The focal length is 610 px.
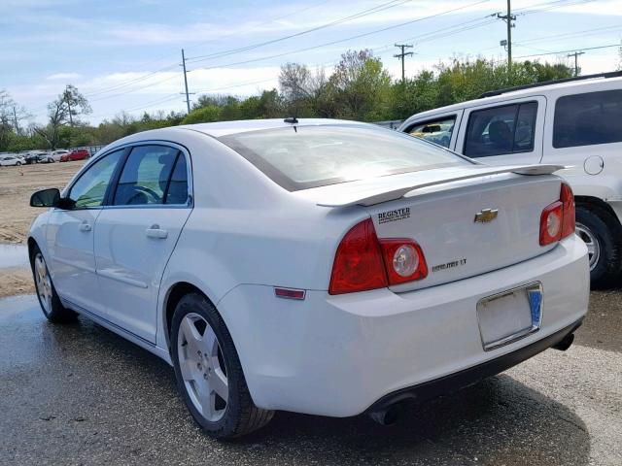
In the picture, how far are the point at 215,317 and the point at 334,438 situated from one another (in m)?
0.86

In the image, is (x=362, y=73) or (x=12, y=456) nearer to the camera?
(x=12, y=456)

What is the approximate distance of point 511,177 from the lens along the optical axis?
113 inches

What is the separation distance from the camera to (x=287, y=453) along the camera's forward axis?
2.91 m

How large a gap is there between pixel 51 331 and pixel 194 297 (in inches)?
114

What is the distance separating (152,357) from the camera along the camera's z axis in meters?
4.45

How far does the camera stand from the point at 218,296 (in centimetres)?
280

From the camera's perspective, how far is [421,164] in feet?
11.0

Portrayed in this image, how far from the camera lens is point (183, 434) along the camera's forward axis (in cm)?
321

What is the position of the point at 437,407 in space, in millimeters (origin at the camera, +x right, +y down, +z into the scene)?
(689, 948, 3289)

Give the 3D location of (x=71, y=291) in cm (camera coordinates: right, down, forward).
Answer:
(-188, 46, 474)

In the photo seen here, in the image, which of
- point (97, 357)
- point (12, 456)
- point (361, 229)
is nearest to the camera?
point (361, 229)

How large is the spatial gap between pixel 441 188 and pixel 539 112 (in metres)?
3.67

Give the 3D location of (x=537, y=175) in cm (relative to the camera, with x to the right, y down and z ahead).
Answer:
(113, -29, 301)

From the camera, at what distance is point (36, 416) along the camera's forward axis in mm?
3562

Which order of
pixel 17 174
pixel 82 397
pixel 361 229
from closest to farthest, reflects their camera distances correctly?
1. pixel 361 229
2. pixel 82 397
3. pixel 17 174

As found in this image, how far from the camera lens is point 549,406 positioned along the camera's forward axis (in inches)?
127

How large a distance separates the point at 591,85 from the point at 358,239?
406cm

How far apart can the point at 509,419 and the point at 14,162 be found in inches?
3238

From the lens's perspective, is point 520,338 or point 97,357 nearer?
point 520,338

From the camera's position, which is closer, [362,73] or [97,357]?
[97,357]

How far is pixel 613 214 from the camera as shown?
17.7ft

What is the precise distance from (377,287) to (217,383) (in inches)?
42.3
